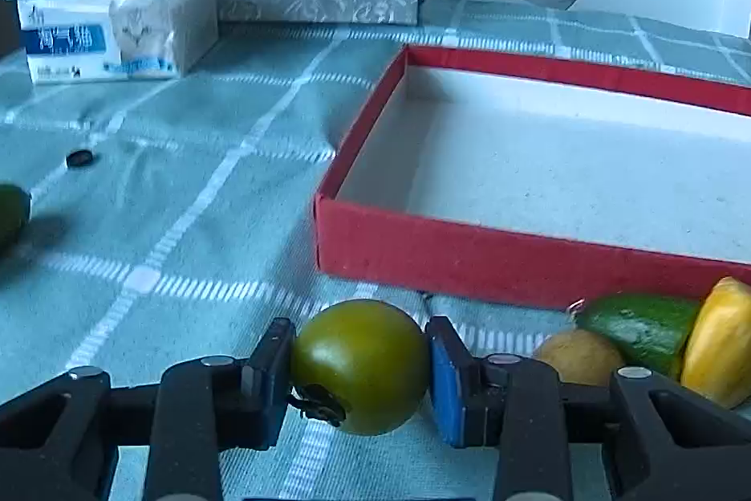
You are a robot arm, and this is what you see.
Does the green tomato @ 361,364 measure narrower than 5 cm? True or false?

True.

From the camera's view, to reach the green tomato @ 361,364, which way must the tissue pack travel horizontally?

Right.

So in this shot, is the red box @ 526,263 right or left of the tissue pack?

Right.

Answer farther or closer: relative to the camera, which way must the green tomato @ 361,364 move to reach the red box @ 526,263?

Farther.

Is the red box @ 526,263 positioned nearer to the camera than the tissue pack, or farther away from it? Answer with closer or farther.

Closer.

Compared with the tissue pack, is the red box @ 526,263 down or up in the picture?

Down.

